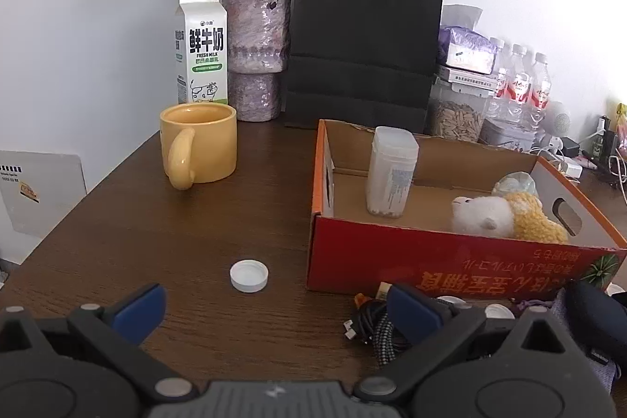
- If both were moved onto an empty tray, which would take up more of its surface, the small white bottle cap @ (249, 276) or the yellow mug?
- the yellow mug
- If someone blew on the yellow mug from the side facing away from the middle of the photo, which way would it drift in the image, right or left?
- right
